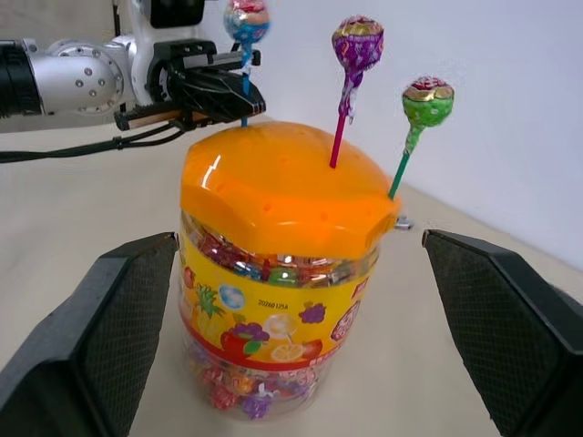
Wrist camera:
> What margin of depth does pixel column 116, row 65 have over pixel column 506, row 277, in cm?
Roughly 22.0cm.
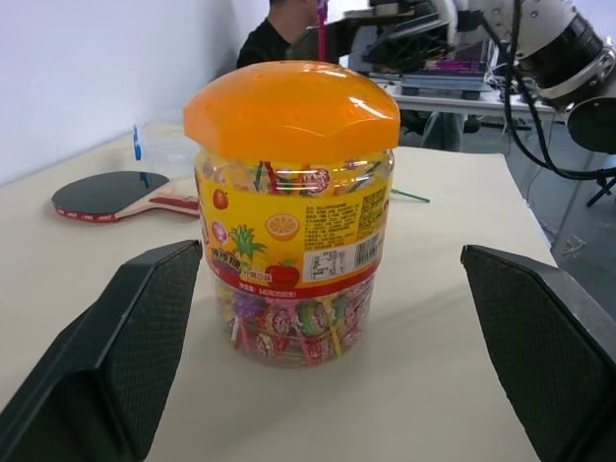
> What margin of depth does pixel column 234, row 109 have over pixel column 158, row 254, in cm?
Roughly 12.8cm.
